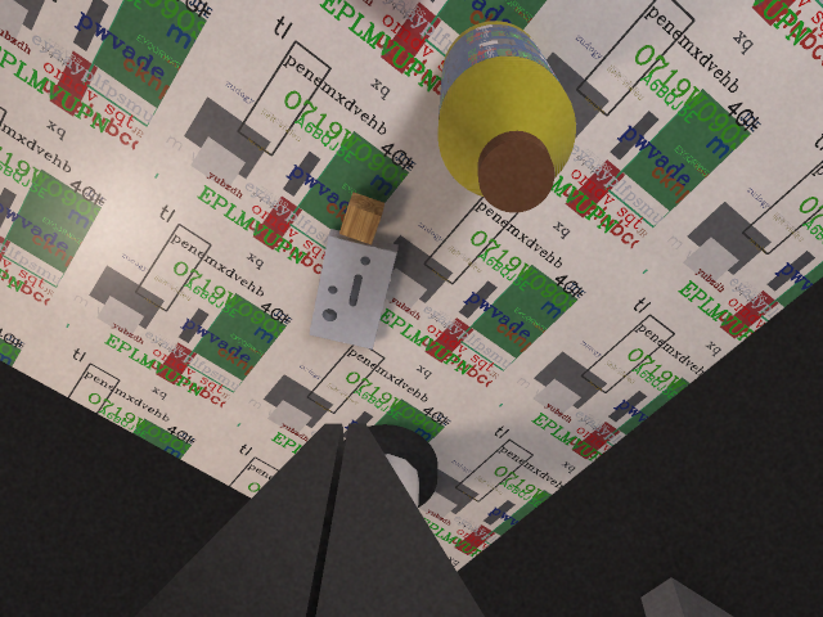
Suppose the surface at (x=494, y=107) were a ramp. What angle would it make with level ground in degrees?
64
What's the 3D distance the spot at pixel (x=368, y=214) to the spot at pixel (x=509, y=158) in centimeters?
21
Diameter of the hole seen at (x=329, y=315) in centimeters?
1
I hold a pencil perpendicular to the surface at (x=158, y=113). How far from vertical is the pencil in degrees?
0
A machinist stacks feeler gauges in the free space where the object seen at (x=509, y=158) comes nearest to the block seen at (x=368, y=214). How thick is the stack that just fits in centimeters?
8
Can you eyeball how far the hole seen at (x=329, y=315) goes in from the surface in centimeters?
1
